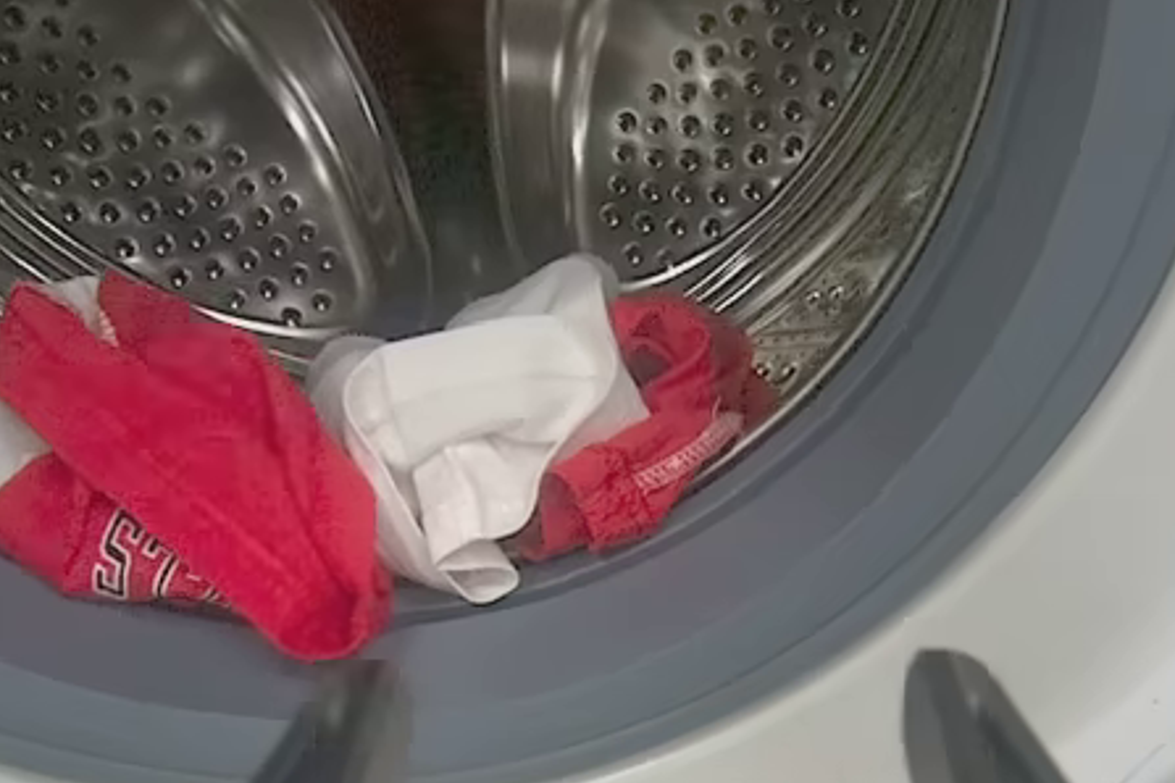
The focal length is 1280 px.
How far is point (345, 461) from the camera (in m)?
0.336
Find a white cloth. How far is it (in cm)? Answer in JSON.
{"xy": [458, 403], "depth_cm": 33.8}
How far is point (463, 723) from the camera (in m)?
0.300
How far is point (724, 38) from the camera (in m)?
0.542
